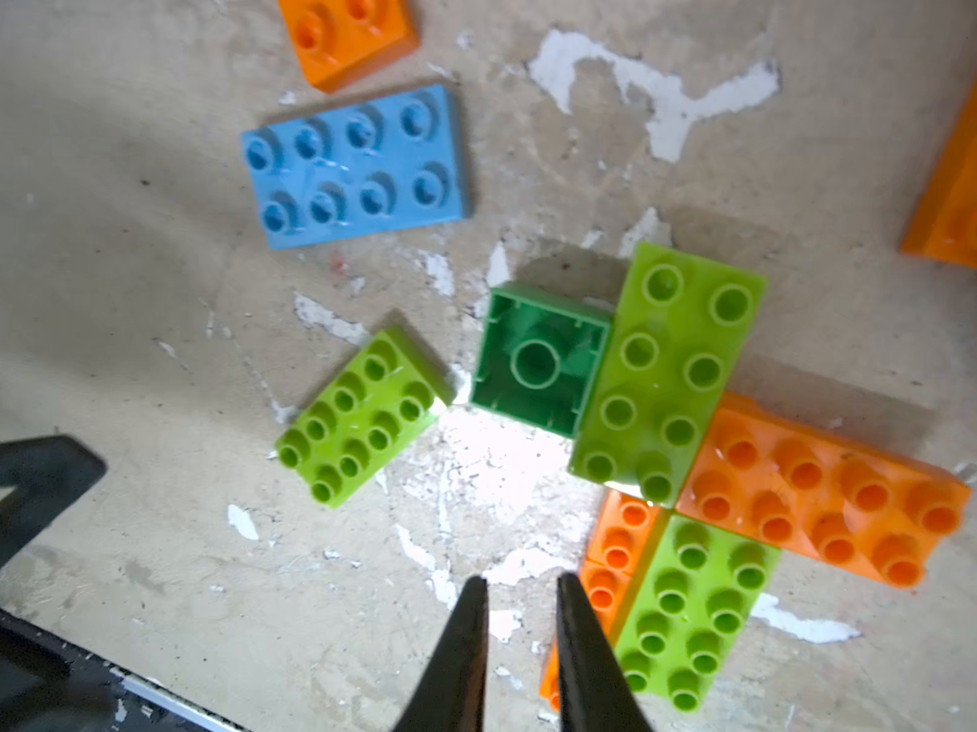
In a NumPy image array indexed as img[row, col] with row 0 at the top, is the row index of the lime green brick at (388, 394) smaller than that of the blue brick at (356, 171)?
No

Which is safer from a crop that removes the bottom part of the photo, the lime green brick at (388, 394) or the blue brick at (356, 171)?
The blue brick

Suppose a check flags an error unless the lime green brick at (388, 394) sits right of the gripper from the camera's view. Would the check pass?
No

